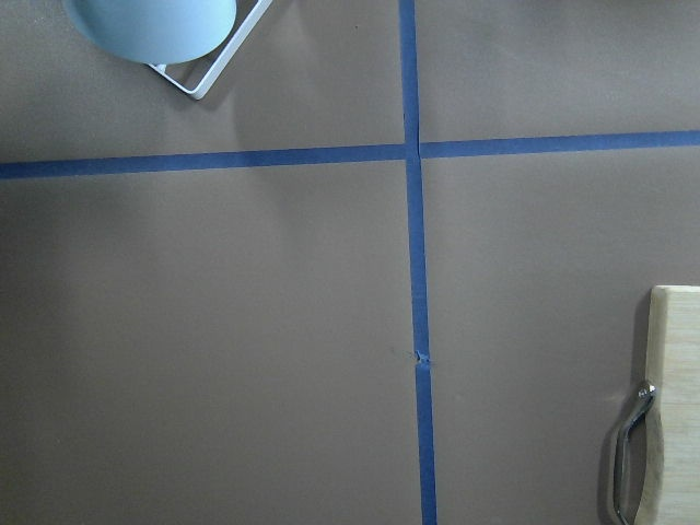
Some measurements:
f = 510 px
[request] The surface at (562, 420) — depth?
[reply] Roughly 33.4 centimetres.
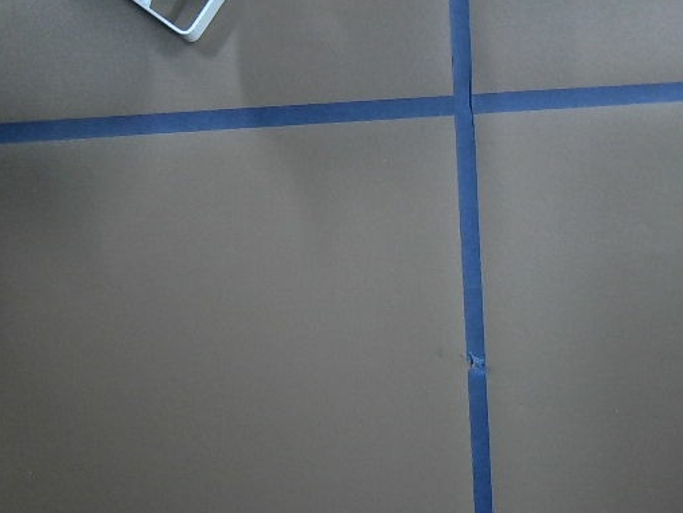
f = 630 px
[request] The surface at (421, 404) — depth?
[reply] Roughly 32.8 centimetres.
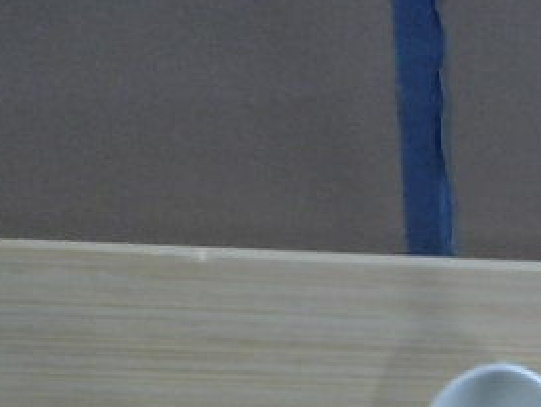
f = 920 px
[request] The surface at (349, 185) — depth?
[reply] Roughly 17.5 centimetres.
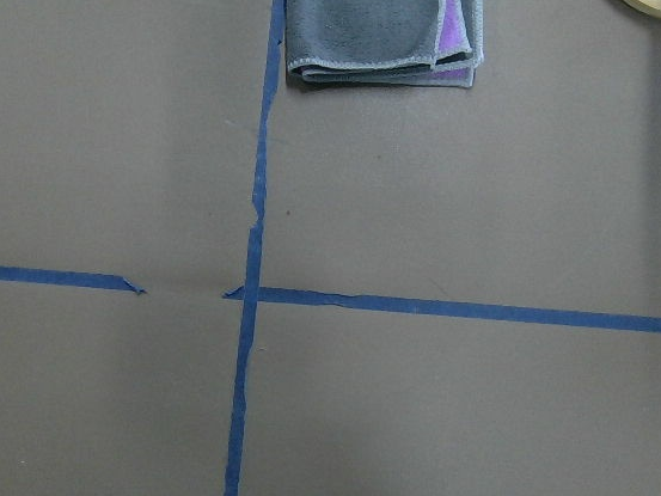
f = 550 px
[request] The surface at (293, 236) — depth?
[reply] Roughly 38.1 centimetres.
